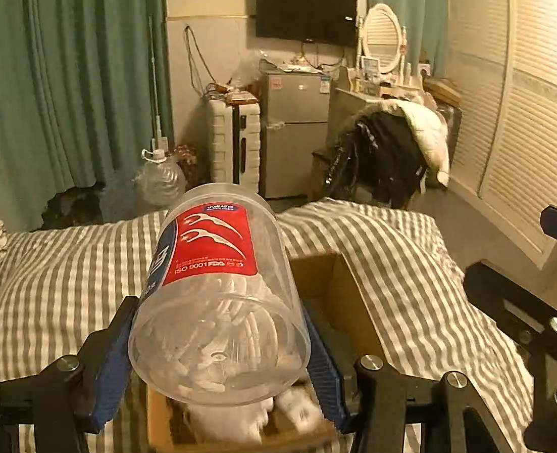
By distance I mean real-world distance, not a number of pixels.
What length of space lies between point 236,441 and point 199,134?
201.6cm

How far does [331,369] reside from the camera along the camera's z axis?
83 mm

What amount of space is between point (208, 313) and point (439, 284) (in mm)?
403

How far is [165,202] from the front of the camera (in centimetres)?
149.5

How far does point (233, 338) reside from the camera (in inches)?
3.57

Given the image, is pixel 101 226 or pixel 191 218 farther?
pixel 101 226

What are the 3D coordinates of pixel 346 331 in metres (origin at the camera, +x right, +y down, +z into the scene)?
(0.082, 0.120, 0.343)

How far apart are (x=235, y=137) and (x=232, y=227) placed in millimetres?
1638

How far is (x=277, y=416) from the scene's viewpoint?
29.1 centimetres

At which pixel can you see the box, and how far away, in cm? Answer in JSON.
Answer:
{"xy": [332, 282], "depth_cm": 37.9}

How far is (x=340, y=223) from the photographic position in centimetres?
45.7

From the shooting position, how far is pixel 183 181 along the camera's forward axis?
1.595 m

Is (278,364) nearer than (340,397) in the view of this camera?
No

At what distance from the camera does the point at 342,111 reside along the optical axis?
76.74 inches

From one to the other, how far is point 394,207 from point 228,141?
942 millimetres

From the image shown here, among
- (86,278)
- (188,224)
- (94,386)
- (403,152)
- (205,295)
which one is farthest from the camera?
(403,152)

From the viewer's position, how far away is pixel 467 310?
1.262ft

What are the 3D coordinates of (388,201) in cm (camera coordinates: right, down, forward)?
(48.4, -10.3, 129.5)
